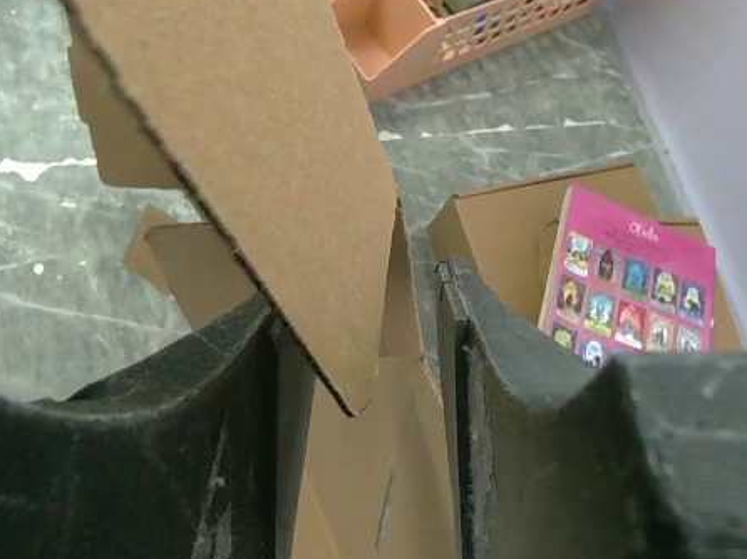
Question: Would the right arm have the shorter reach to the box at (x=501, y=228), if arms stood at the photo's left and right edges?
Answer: yes

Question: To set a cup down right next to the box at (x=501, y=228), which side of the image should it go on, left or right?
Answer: right

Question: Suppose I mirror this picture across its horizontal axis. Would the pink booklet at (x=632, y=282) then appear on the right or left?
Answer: right

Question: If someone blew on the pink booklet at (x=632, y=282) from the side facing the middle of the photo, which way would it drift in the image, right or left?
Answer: right

